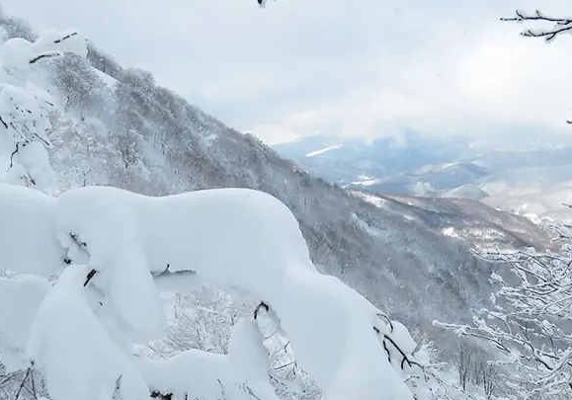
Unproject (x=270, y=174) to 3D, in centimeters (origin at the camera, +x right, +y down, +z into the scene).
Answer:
(-122, -257, 4522)

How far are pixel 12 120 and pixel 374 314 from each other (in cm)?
419

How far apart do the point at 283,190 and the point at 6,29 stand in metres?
28.7

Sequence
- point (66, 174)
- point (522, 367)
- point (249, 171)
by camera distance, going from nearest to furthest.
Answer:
point (522, 367) → point (66, 174) → point (249, 171)

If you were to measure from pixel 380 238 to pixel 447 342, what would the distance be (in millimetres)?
17153

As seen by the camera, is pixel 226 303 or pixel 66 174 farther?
pixel 66 174

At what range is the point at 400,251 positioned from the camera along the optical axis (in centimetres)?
4079

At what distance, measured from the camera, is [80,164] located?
103 ft

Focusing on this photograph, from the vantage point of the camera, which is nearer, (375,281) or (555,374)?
(555,374)

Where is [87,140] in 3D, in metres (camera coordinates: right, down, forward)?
(-13.61, -4.34, 35.18)

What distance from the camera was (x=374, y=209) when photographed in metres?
47.9

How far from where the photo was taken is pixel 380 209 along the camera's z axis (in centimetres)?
4879

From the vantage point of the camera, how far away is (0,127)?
15.6 ft

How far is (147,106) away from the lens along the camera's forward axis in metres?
45.0

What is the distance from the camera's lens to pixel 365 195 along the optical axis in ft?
182

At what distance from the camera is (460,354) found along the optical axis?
78.7 ft

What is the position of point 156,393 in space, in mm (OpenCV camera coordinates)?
(-516, 803, 2126)

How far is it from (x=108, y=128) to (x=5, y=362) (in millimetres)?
38854

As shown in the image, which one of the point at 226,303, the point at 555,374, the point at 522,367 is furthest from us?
the point at 226,303

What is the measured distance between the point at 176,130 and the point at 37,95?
40.8 meters

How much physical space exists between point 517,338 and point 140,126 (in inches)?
1549

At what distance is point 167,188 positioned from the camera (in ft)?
116

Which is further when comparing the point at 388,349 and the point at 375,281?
the point at 375,281
